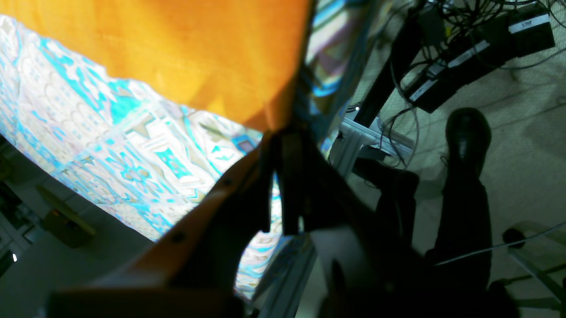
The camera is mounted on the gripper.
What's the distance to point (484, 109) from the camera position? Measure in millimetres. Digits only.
765
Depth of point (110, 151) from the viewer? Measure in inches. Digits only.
9.5
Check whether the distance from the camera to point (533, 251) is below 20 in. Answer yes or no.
No.
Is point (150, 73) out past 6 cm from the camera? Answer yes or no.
Yes.
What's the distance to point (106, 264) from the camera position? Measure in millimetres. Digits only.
1677
